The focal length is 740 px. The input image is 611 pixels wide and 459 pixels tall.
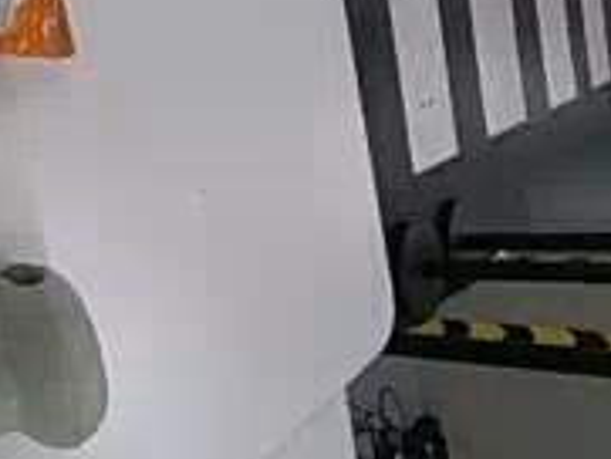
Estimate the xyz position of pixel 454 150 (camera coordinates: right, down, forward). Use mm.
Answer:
(532, -300, 2826)

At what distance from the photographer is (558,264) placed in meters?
2.22

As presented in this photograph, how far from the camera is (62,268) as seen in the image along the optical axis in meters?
0.35

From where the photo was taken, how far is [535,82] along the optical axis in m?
3.69

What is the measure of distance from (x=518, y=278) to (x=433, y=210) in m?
0.46

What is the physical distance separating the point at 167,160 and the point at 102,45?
77mm

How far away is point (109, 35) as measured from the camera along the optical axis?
0.38 m

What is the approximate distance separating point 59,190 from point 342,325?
0.29 m

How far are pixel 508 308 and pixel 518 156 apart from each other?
112.6 centimetres

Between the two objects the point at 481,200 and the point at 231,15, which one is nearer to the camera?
the point at 231,15

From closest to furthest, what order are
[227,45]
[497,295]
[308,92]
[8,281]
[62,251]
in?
1. [8,281]
2. [62,251]
3. [227,45]
4. [308,92]
5. [497,295]

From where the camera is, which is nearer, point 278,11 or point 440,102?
point 278,11

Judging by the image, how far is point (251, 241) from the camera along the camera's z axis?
1.577 feet

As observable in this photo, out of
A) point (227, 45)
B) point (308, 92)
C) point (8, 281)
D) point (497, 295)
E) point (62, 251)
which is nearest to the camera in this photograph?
point (8, 281)

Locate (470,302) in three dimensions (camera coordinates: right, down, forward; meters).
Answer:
(0.533, 0.234, 2.608)

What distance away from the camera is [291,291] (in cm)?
52.1

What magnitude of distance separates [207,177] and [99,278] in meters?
0.10

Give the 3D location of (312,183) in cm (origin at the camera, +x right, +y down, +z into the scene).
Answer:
(0.3, -3.4, 54.3)

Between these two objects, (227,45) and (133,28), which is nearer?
(133,28)

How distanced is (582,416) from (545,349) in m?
0.93

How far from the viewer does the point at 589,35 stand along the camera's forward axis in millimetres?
4634

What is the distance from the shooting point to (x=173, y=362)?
41.8cm

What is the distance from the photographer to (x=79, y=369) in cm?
26.2
